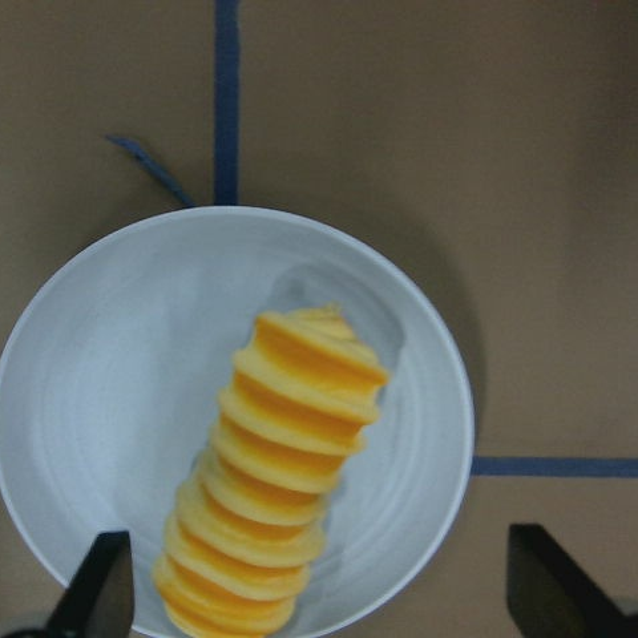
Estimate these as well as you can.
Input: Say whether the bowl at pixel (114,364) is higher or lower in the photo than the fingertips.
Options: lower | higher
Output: higher
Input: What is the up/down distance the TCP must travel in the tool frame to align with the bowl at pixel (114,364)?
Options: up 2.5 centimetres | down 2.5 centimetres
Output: up 2.5 centimetres
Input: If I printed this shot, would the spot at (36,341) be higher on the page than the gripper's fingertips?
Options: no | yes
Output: yes
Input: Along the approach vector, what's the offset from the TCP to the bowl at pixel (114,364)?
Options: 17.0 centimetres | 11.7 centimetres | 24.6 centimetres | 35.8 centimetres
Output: 11.7 centimetres
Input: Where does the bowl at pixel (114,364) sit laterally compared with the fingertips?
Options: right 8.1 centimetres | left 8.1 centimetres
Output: left 8.1 centimetres
